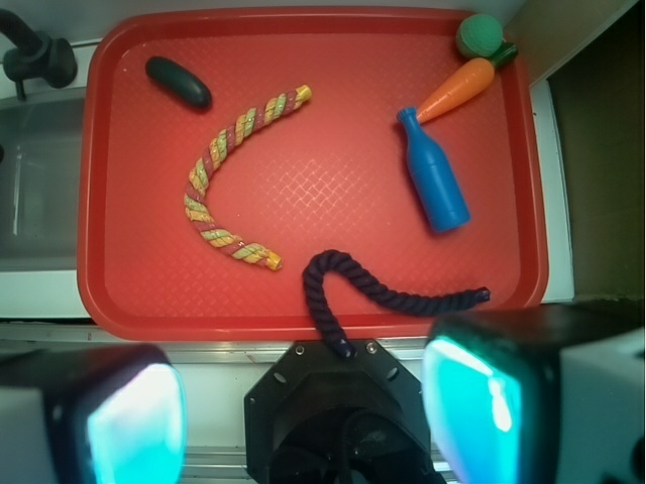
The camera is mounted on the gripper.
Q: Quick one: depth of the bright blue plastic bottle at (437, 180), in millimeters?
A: roughly 258 mm
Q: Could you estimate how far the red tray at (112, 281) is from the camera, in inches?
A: roughly 10.7 in
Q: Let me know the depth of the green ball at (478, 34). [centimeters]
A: roughly 27.2 cm
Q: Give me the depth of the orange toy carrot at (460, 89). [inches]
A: roughly 10.9 in
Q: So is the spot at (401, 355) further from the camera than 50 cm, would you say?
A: nope
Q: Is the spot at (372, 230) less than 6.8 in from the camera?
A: nope
